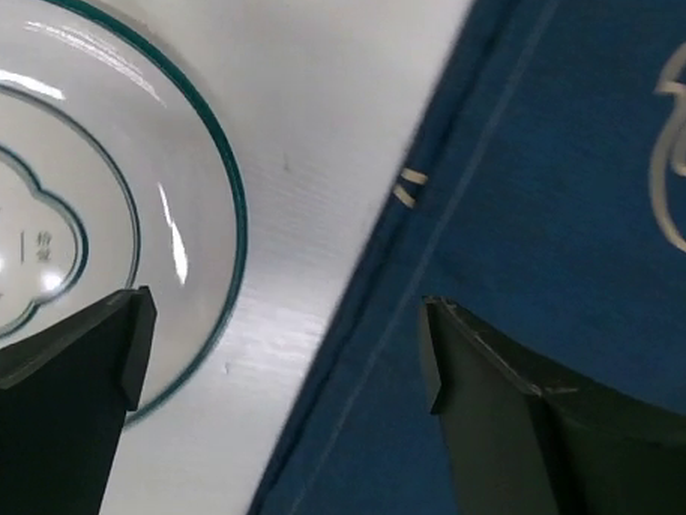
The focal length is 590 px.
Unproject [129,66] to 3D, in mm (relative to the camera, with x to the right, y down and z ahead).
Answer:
(-74, -66, 198)

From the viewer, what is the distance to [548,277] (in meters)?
0.316

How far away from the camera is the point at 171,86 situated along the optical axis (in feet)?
0.675

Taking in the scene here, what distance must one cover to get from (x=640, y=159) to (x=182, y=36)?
233 mm

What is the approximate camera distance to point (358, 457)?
319 mm

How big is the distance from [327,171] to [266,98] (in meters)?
0.041

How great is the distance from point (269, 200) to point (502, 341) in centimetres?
14.6

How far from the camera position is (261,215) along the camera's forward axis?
241 mm

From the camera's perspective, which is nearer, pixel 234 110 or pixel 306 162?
pixel 234 110

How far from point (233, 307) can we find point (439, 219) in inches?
3.97

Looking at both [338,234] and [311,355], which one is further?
[311,355]

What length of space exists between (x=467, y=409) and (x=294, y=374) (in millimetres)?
176

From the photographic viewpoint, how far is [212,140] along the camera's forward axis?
0.219m

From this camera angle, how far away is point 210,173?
22.5 centimetres

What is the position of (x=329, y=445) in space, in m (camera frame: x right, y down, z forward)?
(-0.007, 0.097, 0.307)

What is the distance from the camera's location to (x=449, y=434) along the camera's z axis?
5.15 inches

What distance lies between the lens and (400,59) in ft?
0.770

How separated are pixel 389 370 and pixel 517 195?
0.105 meters

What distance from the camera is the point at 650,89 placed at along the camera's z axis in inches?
11.33

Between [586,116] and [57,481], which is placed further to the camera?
[586,116]

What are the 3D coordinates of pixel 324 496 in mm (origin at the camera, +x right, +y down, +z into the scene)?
(-10, 129, 322)

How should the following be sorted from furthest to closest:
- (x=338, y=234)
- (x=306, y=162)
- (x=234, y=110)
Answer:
(x=338, y=234) > (x=306, y=162) > (x=234, y=110)

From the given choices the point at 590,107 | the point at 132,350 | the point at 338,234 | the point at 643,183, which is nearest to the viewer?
the point at 132,350
